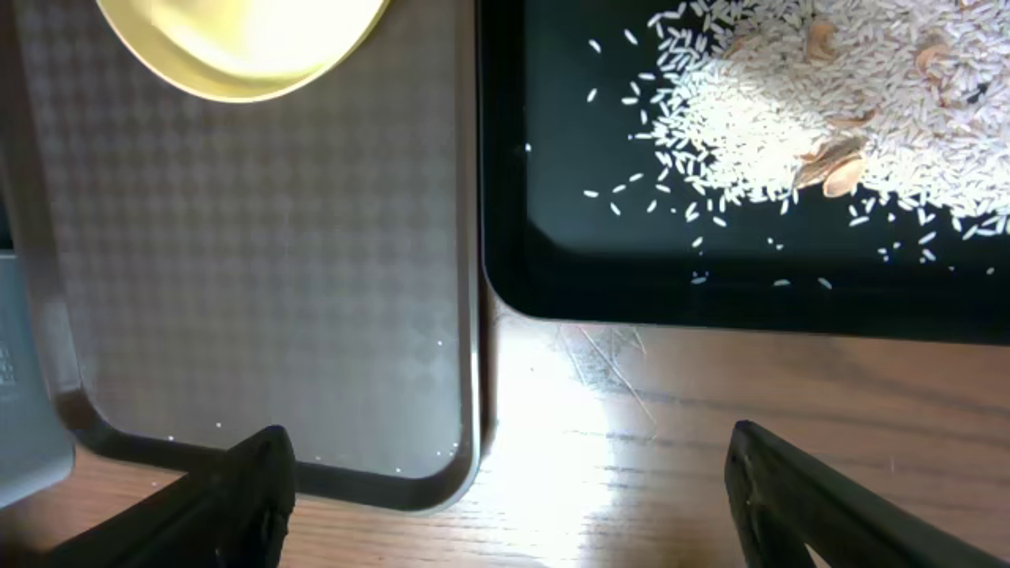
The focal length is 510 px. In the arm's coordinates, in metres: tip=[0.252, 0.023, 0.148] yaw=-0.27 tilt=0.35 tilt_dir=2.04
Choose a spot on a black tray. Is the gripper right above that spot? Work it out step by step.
Black tray: at (579, 262)
Spot straight below the gripper: (573, 315)
Gap right in the image ~ -0.001 m
Gap up in the image ~ 0.018 m
Image right, in the arm's axes = (cos(yaw), sin(yaw)) = (cos(-0.27), sin(-0.27)) = (0.964, -0.267)
Image up, in the arm's axes = (-sin(yaw), cos(yaw)) = (0.267, 0.964)
Move = gap right * image right + gap up * image up = -0.001 * (0.964, -0.267) + 0.018 * (0.267, 0.964) = (0.004, 0.018) m
Goal = tip + move = (0.252, 0.023) + (0.004, 0.018) = (0.256, 0.041) m
Length of the move = sqrt(0.004**2 + 0.018**2) = 0.018 m
Lined up (within 0.02 m)? 0.018 < 0.02, so yes
